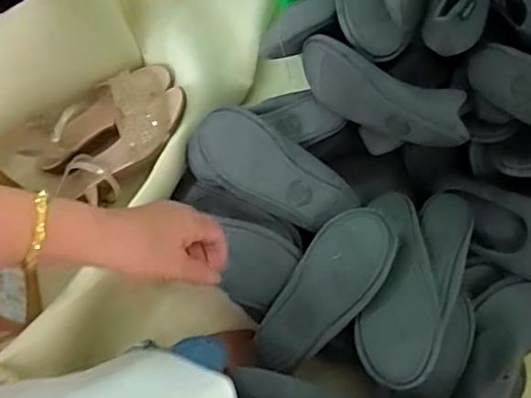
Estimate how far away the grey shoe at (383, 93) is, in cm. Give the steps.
Opposite edges: (303, 65), (468, 132)
Actual size parallel to the image plane ≈ 23.3 cm
Size in the image = √((468 − 303)² + (132 − 65)²) = 178 px
Focal length ≈ 550 px
Depth = focal length × actual size / size in the image = 550 × 23.3 / 178 = 72.0 cm
